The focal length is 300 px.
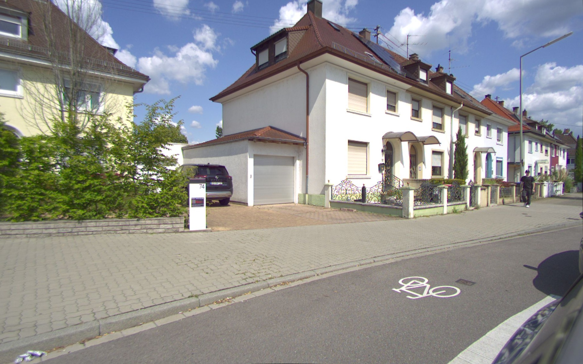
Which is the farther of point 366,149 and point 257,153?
point 366,149

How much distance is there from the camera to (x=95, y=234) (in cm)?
627

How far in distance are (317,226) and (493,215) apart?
7074 mm

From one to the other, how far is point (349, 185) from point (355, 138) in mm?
2139

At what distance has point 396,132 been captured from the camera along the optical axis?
15.5 metres

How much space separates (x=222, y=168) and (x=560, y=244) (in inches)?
415

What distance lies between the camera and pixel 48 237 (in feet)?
19.5

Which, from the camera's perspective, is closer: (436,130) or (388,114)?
(388,114)

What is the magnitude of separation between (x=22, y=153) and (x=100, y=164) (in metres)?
1.48

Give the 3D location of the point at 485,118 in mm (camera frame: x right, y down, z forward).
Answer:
(16296, -4728, 24748)

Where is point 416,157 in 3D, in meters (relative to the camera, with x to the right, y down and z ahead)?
(7.77, -1.23, 18.18)

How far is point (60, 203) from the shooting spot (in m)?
6.17

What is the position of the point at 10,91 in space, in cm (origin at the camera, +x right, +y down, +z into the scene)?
(-1239, -373, 1346)

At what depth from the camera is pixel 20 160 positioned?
20.9 ft

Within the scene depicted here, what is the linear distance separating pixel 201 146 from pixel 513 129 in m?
34.4

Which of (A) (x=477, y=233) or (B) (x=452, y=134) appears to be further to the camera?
(B) (x=452, y=134)

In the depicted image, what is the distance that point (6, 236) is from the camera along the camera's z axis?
5857 mm

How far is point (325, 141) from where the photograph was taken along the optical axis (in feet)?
42.2

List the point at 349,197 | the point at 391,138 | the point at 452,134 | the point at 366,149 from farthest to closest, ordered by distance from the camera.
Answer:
the point at 452,134
the point at 391,138
the point at 366,149
the point at 349,197

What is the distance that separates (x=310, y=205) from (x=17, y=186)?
961cm

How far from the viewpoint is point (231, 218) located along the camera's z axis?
9.13m

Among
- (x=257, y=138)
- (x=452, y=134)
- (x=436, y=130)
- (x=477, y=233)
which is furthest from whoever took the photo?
(x=452, y=134)

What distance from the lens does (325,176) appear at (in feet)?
42.3
